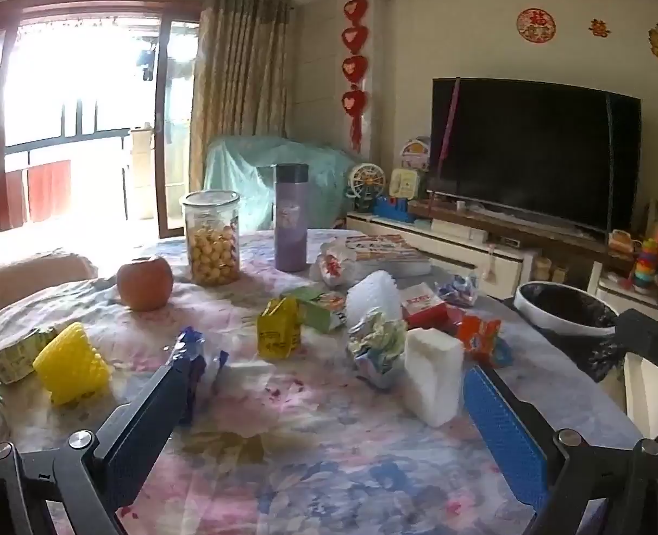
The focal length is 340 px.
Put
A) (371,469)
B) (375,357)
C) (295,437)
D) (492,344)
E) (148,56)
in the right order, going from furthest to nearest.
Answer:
1. (148,56)
2. (492,344)
3. (375,357)
4. (295,437)
5. (371,469)

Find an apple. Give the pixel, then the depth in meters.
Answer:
[144, 281], 0.454 meters

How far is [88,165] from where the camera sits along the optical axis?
268.4 centimetres

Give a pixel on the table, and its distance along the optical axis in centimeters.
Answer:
(322,468), 23.5 centimeters

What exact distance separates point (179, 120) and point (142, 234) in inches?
41.10

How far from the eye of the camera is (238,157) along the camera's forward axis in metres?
2.172

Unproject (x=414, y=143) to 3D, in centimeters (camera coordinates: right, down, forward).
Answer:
(56.1, -81.1, 205.9)

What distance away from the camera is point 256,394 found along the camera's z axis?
0.319m

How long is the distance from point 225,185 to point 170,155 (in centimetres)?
60.3

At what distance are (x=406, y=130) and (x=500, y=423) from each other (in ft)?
7.563

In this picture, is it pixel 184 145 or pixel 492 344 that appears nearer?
pixel 492 344

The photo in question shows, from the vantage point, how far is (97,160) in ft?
9.020

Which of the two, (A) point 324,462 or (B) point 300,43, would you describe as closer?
(A) point 324,462

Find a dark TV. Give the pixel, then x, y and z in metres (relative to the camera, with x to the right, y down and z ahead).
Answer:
(532, 150), at (1.027, -0.591, 1.409)

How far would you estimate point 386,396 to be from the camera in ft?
1.060

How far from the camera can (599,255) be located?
45.85 inches

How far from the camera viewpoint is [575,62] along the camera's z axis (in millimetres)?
1209

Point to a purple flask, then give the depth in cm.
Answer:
[292, 216], 60.6 cm

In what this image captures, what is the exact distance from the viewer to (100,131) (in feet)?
8.721

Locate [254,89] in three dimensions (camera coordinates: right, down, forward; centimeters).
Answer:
(-61.2, -146.3, 246.7)

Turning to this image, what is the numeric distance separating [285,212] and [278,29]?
2671 mm
